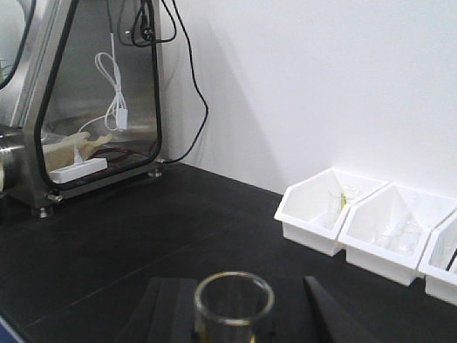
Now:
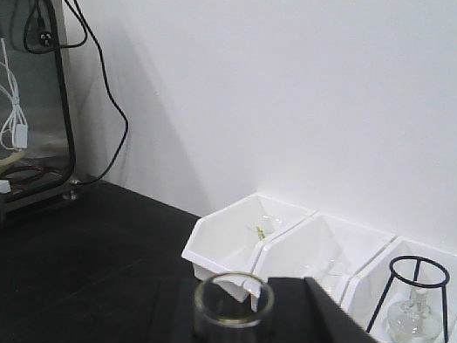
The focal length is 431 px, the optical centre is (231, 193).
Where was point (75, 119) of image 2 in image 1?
[163, 105]
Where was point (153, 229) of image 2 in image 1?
[234, 200]
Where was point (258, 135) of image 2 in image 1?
[336, 117]
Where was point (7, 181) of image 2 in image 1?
[104, 159]
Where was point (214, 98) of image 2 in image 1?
[295, 85]
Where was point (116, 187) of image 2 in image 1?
[191, 167]
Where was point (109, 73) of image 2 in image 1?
[192, 65]
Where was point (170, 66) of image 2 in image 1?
[254, 58]
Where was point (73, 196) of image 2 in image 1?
[157, 174]
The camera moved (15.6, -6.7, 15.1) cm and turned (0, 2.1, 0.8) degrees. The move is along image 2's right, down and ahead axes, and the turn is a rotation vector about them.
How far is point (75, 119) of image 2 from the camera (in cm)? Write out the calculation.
Same point in image 1: (163, 105)
Lens distortion: small
Without the rotation = (163, 105) rotated by (0, -2.1, -0.8) degrees = (145, 105)
Disparity in x = 145 - 75 = 70 px
Pixels from centre = 145 - 231 = -86 px
Depth = (focal length * move right - pixels from centre * move ahead) / disparity = (431 * 15.6 - (-86) * 15.1) / 70 = (6723.6 - (-1298.6)) / 70 = 8022.2 / 70 = 114.6 cm
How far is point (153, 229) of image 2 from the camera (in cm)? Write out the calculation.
Same point in image 1: (234, 200)
Lens distortion: small
Without the rotation = (234, 200) rotated by (0, -2.1, -0.8) degrees = (218, 200)
Disparity in x = 218 - 153 = 65 px
Pixels from centre = 218 - 231 = -13 px
Depth = (focal length * move right - pixels from centre * move ahead) / disparity = (431 * 15.6 - (-13) * 15.1) / 65 = (6723.6 - (-196.3)) / 65 = 6919.9 / 65 = 106.5 cm
